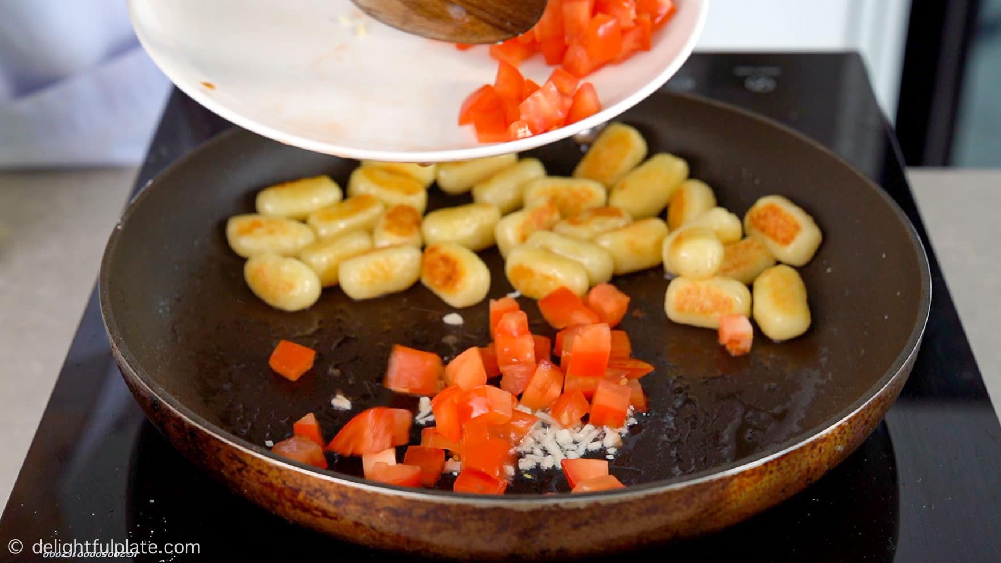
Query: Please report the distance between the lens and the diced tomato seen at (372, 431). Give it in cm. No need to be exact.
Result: 48 cm, roughly.
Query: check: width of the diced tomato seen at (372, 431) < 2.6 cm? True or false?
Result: True.
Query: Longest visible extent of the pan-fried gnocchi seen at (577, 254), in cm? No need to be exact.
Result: Probably 3 cm.
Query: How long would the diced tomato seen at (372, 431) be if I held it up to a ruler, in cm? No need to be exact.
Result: Around 3 cm long.
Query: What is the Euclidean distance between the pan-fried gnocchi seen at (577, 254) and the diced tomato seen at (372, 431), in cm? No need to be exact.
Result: Around 11 cm, point to point.
